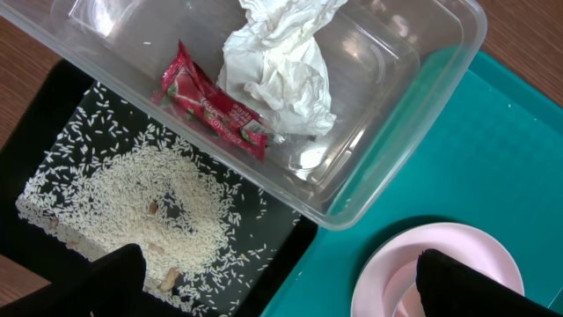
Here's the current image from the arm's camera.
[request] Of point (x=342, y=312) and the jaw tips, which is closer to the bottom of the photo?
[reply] Point (x=342, y=312)
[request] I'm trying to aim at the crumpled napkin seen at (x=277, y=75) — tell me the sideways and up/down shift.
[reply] Left 0 inches / up 1 inch
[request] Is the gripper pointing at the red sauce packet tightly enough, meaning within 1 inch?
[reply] No
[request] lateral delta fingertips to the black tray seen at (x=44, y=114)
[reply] Left 8 inches
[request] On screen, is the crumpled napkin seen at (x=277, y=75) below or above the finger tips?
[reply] Above
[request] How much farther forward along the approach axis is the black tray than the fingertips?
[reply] 7 inches
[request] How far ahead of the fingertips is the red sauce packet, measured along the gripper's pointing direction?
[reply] 7 inches
